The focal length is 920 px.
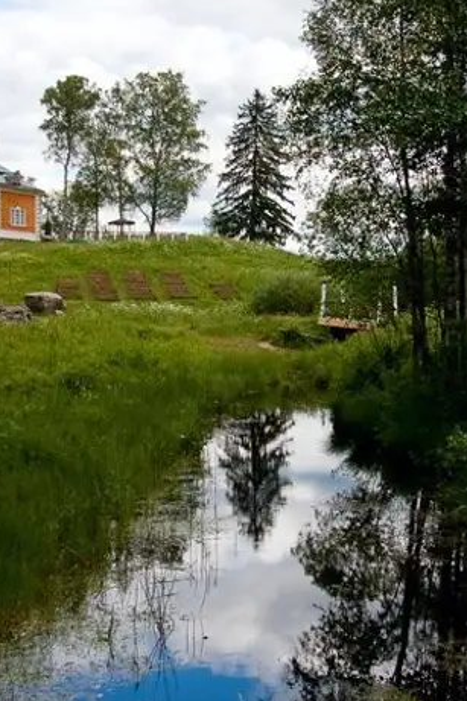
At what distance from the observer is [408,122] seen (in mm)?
13261

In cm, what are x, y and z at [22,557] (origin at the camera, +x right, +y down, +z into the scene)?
(-201, 196, 875)

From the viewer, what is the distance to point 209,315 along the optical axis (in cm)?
3887

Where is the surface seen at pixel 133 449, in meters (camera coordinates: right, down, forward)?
(-1.50, 1.47, 13.72)

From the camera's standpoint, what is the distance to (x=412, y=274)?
17584 millimetres

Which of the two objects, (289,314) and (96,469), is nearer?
(96,469)

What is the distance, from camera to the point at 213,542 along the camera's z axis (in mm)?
10706

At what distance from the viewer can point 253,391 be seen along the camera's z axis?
78.0 ft

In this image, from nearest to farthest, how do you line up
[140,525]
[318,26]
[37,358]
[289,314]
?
1. [140,525]
2. [318,26]
3. [37,358]
4. [289,314]

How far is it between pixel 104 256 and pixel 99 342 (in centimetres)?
3234

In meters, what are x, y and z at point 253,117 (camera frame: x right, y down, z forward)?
(1.68, -19.71, 77.88)

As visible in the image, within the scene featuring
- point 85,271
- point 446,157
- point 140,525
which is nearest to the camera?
point 140,525

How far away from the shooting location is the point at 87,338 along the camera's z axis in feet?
87.3

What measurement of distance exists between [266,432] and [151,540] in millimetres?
8041

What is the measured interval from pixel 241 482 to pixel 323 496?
1.42 meters

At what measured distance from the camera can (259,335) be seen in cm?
3387

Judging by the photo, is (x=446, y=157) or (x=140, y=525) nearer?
(x=140, y=525)

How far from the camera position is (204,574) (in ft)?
31.2

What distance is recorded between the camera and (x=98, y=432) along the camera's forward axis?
14.3 meters

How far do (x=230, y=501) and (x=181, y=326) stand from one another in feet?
74.2

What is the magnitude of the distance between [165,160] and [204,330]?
133 feet

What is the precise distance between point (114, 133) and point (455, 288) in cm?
6046

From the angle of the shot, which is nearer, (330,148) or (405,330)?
(330,148)
